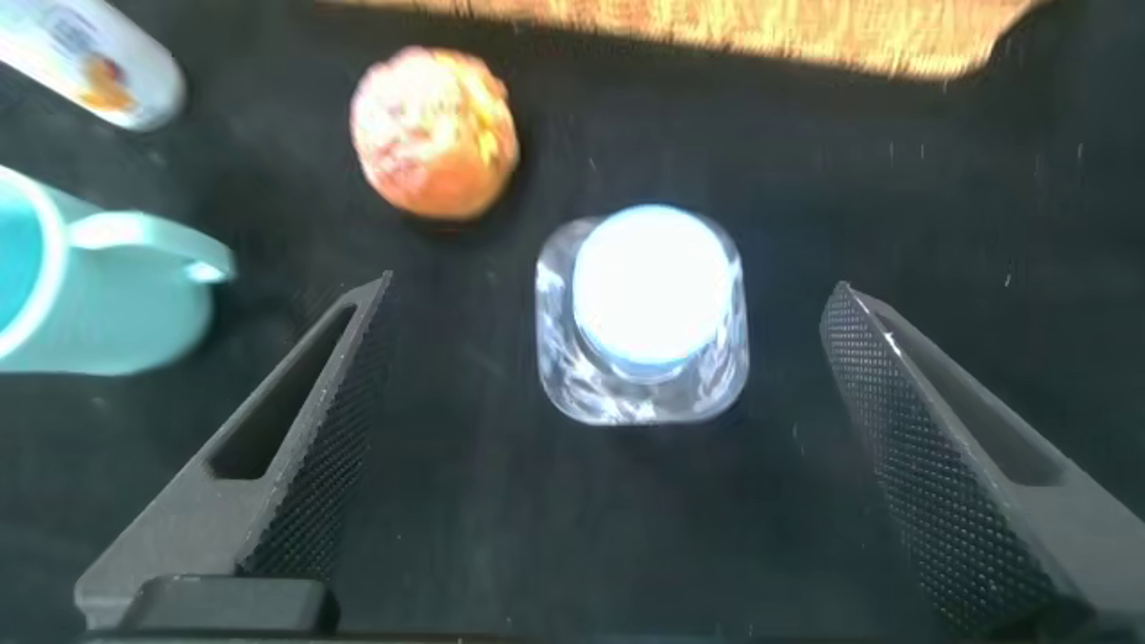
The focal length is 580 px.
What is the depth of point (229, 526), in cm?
6.9
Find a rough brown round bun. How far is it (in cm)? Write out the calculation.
Pixel: (432, 118)
Endpoints: (434, 49), (434, 217)
Span in pixels = 217 - 49 = 168 px
Actual span ~ 7.5 cm
Depth = focal length * actual span / span in pixels = 580 * 7.5 / 168 = 25.9 cm
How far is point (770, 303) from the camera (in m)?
0.28
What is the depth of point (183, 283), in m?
0.27
